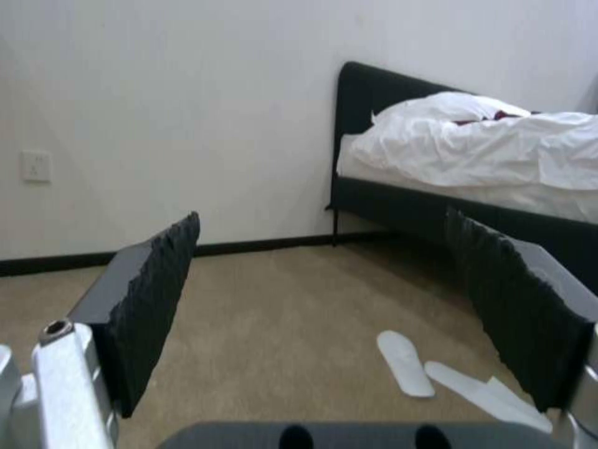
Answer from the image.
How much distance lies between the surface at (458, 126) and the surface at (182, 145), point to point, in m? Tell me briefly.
Close to 1.23 metres.
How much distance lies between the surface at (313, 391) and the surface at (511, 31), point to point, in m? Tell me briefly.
Close to 2.81 metres.
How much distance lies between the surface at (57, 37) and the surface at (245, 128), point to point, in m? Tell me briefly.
Close to 0.81 metres.
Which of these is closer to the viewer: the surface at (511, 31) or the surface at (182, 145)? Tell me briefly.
The surface at (182, 145), it seems.
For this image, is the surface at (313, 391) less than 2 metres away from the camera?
Yes
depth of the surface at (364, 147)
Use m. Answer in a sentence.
That's 1.60 metres.
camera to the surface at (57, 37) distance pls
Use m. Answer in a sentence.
It's about 1.22 metres away.
